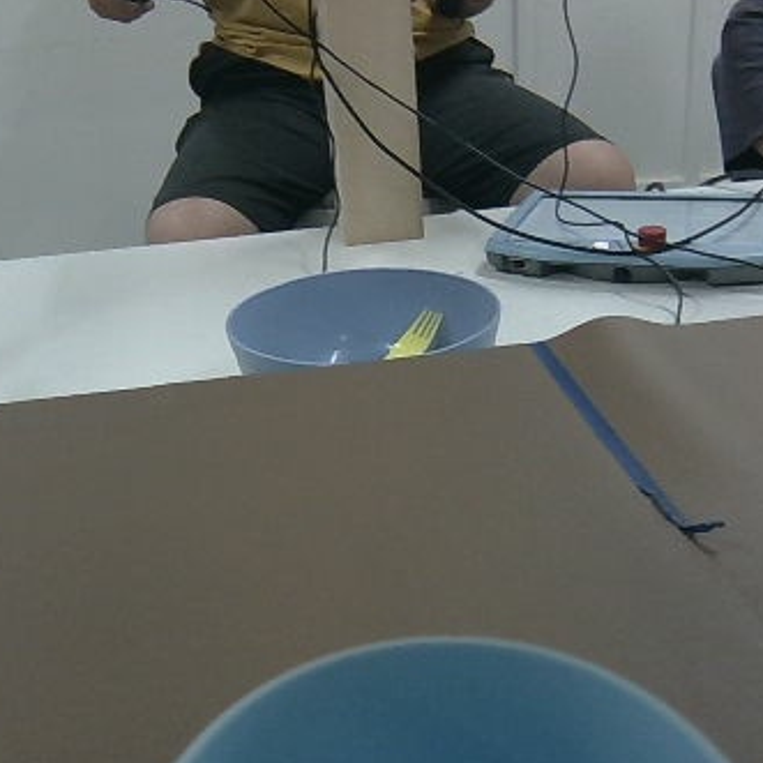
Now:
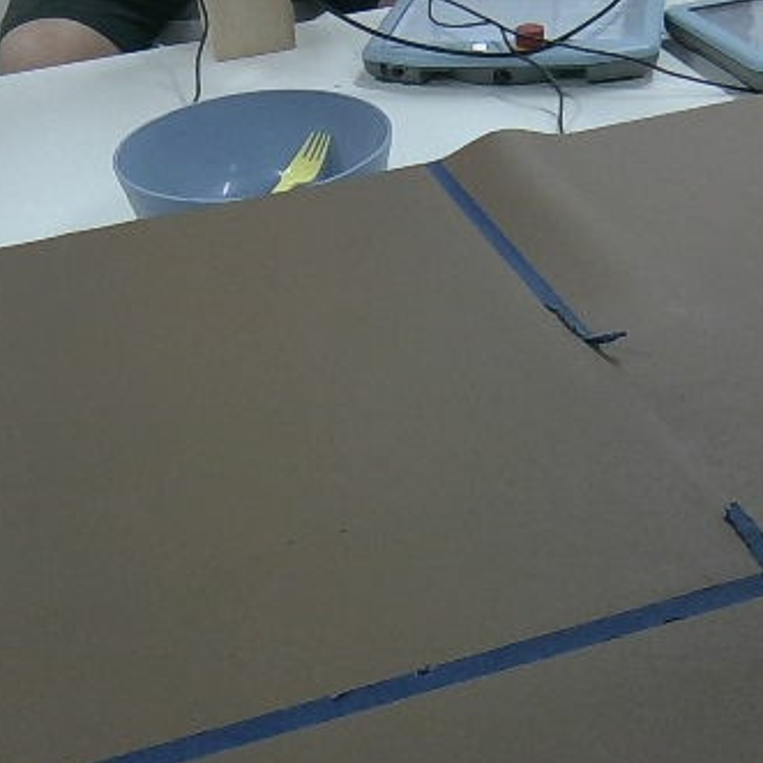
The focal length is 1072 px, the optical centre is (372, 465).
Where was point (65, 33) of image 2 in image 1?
[210, 212]
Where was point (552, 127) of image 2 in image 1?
[666, 321]
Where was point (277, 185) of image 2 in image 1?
[385, 357]
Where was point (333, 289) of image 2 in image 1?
[422, 455]
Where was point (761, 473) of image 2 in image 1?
out of view
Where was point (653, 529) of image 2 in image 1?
[742, 737]
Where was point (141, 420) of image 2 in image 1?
[208, 567]
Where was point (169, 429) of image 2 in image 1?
[234, 579]
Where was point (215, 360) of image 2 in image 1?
[292, 514]
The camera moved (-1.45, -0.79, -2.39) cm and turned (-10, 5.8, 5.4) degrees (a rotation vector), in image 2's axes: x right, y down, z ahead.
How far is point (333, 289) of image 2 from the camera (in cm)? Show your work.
In image 1: (422, 455)
Lens distortion: small
Corrected for the turn = (422, 455) rotated by (10, -5.8, -5.4) degrees = (303, 266)
Disparity in x = 303 - 333 = -30 px
Pixels from centre = 303 - 372 = -69 px
Depth = (focal length * move right - pixels from centre * move ahead) / disparity = (1072 * (-1.45) - (-69) * (-2.39)) / (-30) = (-1554.4 - 164.91) / (-30) = -1719.31 / (-30) = 57.3 cm
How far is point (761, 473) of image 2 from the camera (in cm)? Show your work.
In image 1: out of view, so can't triangulate
Estimated depth ~ 42.5 cm
